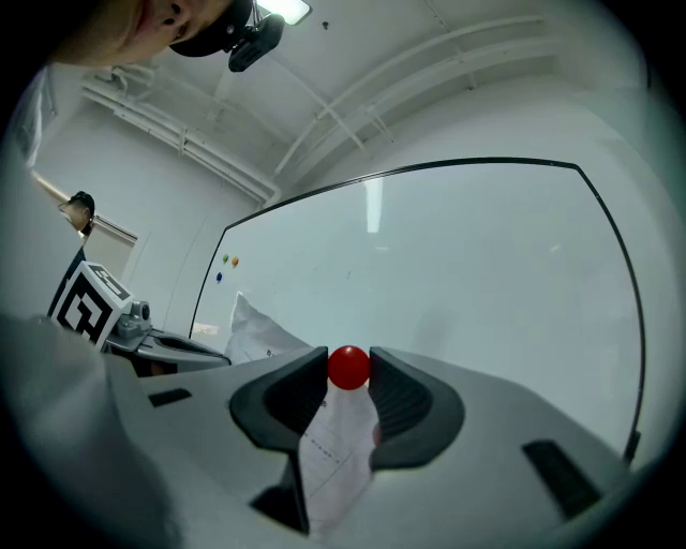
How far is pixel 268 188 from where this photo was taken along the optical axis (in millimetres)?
1732

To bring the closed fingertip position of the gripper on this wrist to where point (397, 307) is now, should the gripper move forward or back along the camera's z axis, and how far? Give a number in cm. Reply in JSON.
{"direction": "forward", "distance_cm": 11.0}

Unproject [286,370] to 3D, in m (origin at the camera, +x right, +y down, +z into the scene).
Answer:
(-0.029, 0.049, 0.070)

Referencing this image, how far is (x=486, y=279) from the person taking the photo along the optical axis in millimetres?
177

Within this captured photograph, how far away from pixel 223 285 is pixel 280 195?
68.47 inches

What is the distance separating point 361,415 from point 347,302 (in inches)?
6.55

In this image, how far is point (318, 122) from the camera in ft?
4.695

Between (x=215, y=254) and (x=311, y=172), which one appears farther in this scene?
(x=311, y=172)

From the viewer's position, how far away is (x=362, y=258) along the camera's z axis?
267mm

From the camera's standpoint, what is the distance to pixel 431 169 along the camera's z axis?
276mm

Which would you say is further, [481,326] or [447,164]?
[447,164]

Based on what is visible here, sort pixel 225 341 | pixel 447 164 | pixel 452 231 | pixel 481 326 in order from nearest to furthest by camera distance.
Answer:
pixel 481 326
pixel 452 231
pixel 447 164
pixel 225 341

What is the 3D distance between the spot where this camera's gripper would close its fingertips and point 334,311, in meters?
0.148

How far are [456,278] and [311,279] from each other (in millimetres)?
237

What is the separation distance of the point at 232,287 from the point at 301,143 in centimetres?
206.5

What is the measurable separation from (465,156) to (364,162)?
3.190ft

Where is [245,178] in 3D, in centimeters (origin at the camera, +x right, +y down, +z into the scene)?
(-115.2, -107.9, 155.4)

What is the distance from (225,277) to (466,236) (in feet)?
1.992

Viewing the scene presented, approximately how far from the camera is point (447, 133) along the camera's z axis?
876 mm

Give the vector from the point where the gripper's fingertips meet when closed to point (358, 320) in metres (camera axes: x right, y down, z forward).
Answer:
(0.026, 0.019, 0.126)

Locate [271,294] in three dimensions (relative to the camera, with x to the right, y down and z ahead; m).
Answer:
(-0.157, 0.049, 0.326)

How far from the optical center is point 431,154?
91.9cm

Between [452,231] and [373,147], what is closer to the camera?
[452,231]

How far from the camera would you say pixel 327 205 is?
1.177ft

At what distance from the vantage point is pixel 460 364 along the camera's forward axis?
15.7cm

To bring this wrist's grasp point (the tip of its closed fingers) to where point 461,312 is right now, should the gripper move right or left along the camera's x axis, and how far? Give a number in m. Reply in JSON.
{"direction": "right", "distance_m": 0.156}

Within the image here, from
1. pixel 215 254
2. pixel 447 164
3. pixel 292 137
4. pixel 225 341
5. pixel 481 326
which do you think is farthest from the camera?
pixel 292 137
